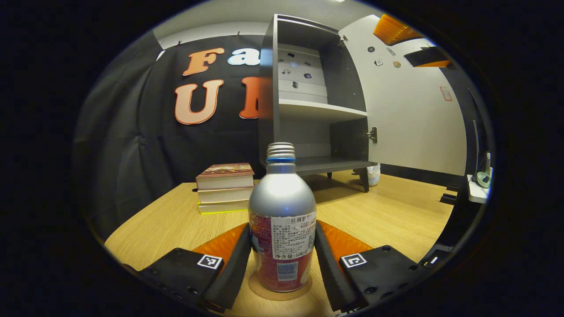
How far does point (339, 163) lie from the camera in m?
0.442

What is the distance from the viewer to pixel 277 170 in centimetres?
11.9

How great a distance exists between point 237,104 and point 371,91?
667mm

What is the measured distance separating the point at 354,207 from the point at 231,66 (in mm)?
1056

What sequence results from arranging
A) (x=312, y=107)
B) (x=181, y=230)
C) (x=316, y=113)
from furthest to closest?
1. (x=316, y=113)
2. (x=312, y=107)
3. (x=181, y=230)

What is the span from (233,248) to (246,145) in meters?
0.710

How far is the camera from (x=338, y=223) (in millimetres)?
296

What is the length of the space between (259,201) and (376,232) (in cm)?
29.7

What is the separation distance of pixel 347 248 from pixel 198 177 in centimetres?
40.4

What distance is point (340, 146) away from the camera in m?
0.601

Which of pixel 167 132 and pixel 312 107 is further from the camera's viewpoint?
pixel 167 132

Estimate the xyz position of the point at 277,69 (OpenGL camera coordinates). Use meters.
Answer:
(-0.009, 0.288, -0.314)

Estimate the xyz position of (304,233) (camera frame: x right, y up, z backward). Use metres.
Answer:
(0.019, -0.066, -0.098)

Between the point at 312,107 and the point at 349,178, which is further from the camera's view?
the point at 349,178

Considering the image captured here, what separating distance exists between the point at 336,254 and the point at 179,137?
2.964 ft

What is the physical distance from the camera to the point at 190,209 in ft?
1.213

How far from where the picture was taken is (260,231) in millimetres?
99

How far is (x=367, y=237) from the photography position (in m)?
0.213

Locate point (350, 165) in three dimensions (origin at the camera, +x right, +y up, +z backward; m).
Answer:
(0.216, -0.016, -0.401)

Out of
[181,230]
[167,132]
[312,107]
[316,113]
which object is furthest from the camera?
[167,132]

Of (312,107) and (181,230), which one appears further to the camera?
(312,107)

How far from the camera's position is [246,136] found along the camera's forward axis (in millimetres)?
749

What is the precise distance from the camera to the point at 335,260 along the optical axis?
0.066m
